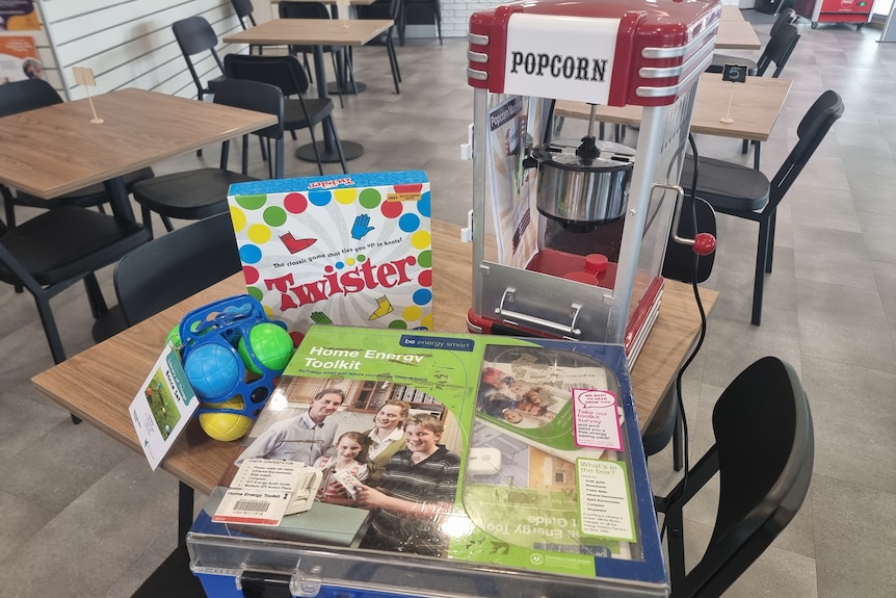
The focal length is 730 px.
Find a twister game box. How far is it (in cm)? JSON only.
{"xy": [338, 250], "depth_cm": 100.2}
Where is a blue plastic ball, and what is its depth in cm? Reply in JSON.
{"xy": [212, 371], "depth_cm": 87.2}
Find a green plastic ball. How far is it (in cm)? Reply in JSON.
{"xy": [266, 347], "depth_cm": 92.1}
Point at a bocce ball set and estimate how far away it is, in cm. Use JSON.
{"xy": [232, 362], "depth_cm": 88.5}
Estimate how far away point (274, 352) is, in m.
0.924
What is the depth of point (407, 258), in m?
1.024
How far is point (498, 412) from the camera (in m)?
0.816
